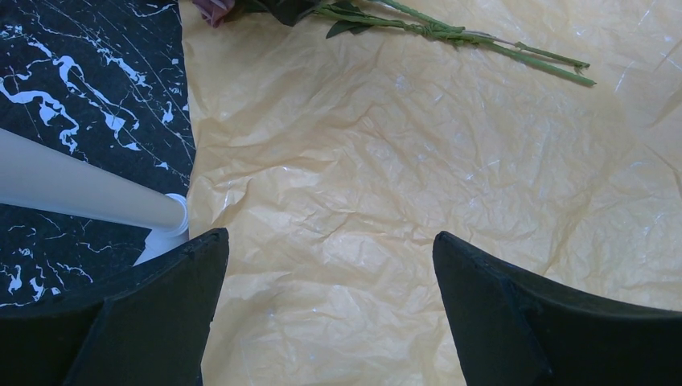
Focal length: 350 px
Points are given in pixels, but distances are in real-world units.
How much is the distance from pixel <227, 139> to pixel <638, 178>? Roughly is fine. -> approximately 16 inches
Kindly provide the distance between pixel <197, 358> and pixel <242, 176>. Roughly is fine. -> approximately 7 inches
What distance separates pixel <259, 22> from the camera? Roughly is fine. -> approximately 13 inches
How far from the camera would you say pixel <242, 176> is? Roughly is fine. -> approximately 11 inches
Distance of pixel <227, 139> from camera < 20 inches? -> yep
